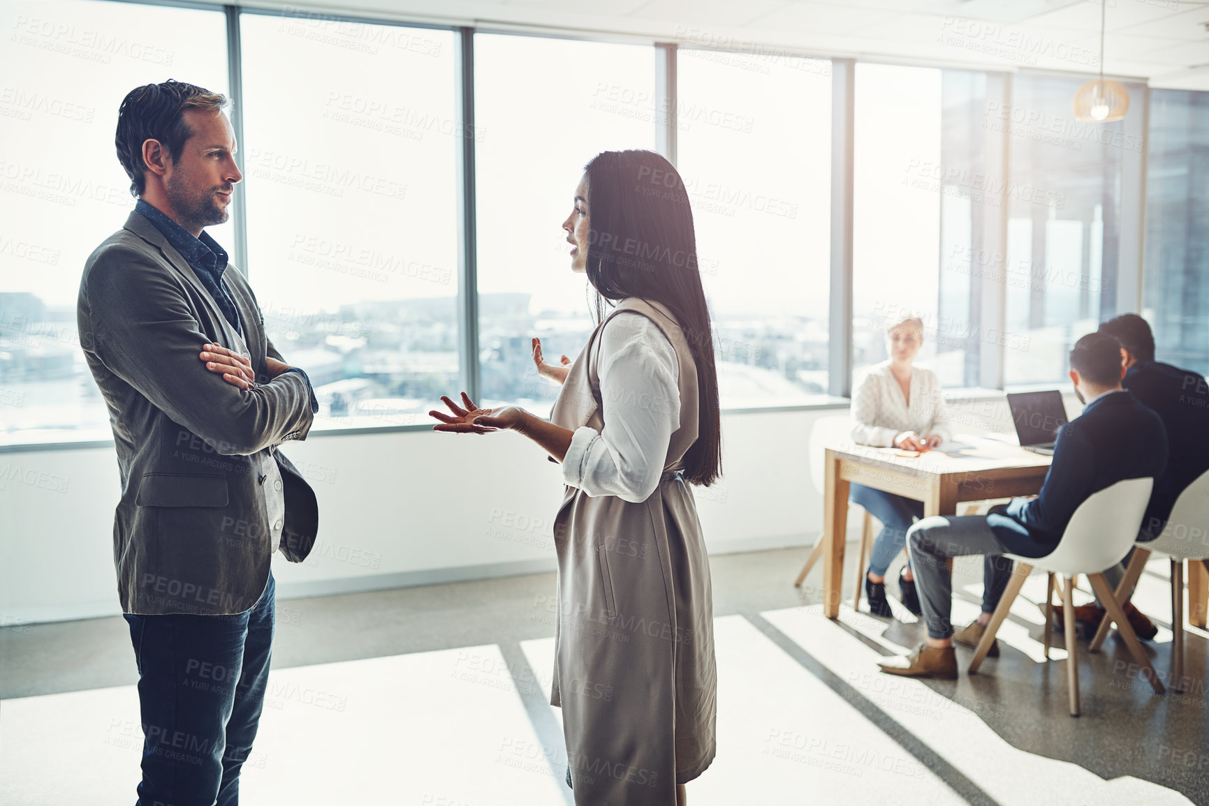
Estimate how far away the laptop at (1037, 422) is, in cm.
345.5
